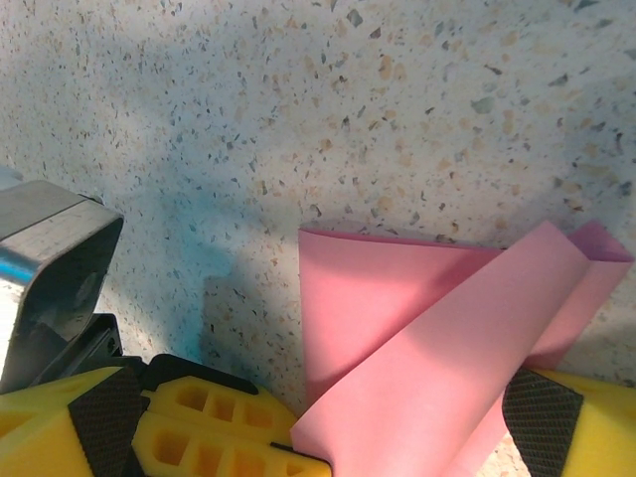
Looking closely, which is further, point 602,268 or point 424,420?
point 424,420

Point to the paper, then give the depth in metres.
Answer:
(397,298), 0.103 metres

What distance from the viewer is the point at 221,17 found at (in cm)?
12.5

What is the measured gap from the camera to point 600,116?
0.073m

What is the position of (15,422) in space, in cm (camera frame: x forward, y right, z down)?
(7.2, -5.7, 3.4)

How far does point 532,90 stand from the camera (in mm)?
78

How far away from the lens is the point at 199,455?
0.110 m

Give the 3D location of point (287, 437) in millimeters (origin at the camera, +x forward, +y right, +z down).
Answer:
(128, -11, 65)

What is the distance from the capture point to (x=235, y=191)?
0.450 feet

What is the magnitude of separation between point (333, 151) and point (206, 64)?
2.38 inches

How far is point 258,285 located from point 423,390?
0.067 metres

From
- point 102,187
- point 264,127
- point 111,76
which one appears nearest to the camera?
point 264,127

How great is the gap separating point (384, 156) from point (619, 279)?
57 mm

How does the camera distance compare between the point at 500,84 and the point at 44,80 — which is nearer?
the point at 500,84

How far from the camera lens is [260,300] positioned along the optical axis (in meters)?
0.140

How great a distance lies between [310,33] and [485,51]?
0.157 ft

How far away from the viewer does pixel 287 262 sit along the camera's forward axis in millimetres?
129

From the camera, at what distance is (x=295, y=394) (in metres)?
0.140
